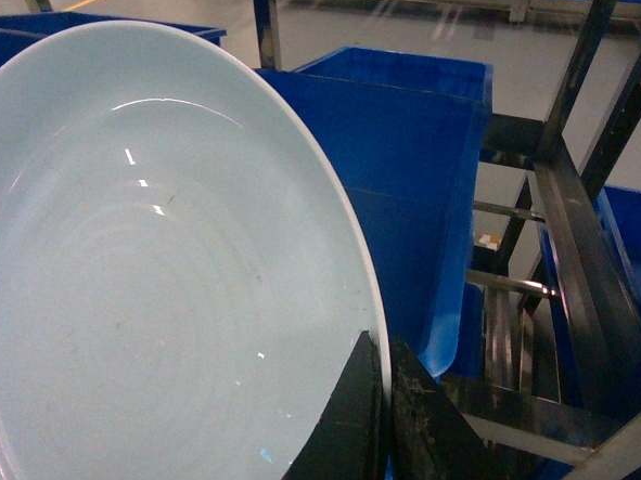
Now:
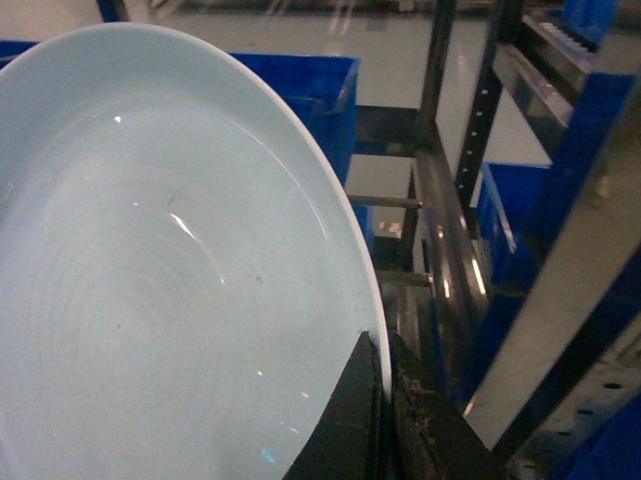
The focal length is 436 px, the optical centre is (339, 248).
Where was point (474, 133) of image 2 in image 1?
[601, 152]
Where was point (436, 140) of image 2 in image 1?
[559, 154]
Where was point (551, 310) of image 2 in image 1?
out of view
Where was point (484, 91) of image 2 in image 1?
[622, 109]
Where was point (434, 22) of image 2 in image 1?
[580, 34]
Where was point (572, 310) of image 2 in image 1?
out of view
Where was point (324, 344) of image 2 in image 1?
moved
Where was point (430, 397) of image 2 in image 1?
on the gripper
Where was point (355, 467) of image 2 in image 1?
on the gripper
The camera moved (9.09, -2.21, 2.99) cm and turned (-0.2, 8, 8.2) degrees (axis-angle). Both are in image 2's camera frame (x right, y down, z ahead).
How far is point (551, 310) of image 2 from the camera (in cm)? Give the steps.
Match in image 1: out of view, so can't triangulate
Depth by eye ≈ 23.3 cm
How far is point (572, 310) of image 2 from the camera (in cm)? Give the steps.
Match in image 1: out of view, so can't triangulate
Depth by eye ≈ 23.3 cm
